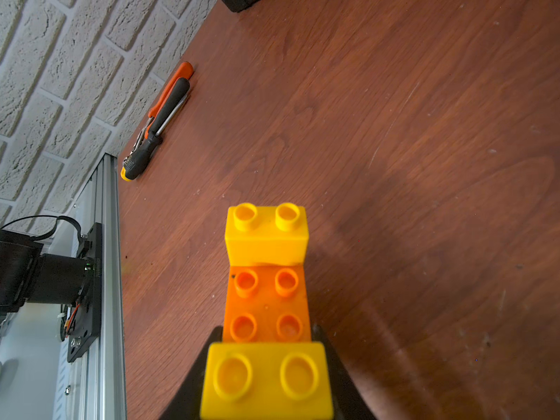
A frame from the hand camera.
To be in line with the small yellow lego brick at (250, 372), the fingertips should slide 0.5 cm to the left.
